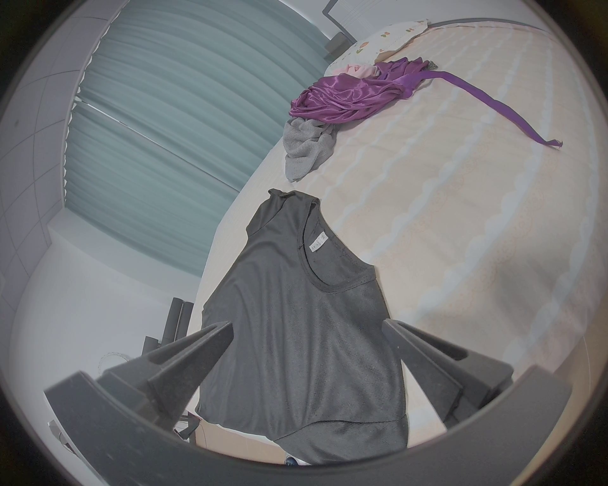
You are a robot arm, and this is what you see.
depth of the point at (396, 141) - 20.7 cm
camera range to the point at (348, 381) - 11.8 cm
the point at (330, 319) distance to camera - 16.6 cm
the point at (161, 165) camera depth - 128.6 cm
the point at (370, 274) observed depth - 15.9 cm
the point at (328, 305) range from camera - 17.7 cm
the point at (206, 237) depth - 200.2 cm
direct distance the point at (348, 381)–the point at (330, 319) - 6.5 cm
